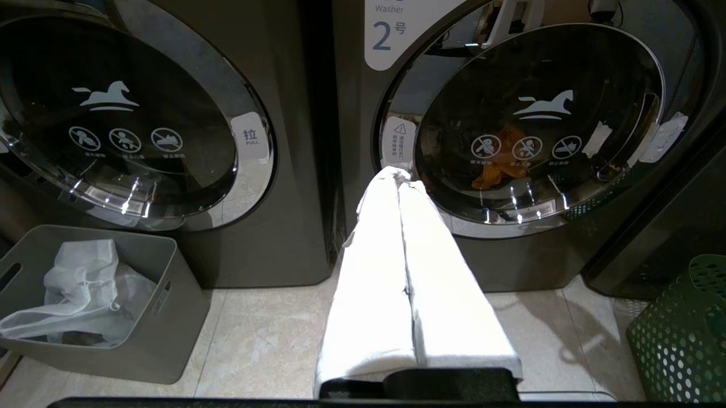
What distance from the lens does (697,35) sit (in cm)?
53.2

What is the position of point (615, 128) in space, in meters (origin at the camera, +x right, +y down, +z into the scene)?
(0.454, -0.142, 0.665)

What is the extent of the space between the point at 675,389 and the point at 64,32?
132.6cm

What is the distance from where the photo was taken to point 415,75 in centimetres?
58.1

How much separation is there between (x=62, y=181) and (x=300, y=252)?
533 mm

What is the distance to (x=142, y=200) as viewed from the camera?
0.80m

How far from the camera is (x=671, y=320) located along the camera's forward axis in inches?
33.07

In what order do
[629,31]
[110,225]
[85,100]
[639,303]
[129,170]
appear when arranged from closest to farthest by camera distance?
[629,31] → [85,100] → [129,170] → [110,225] → [639,303]

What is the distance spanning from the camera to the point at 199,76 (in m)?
0.59

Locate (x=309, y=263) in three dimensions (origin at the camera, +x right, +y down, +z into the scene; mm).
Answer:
(-146, 156, 1038)

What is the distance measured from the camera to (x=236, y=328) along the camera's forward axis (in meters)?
1.05

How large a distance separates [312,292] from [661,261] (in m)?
0.94

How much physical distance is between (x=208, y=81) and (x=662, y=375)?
1148mm

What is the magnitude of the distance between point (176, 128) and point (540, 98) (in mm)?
633

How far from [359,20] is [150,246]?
726 mm

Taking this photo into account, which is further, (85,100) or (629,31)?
(85,100)

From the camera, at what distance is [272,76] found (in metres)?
0.60

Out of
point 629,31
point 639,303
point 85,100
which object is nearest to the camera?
point 629,31

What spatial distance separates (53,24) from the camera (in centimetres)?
52.5

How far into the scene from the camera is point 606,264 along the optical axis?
1019 millimetres

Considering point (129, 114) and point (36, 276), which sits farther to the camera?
point (36, 276)

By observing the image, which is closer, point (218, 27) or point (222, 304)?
point (218, 27)

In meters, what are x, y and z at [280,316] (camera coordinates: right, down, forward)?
(-0.237, 0.316, 1.074)
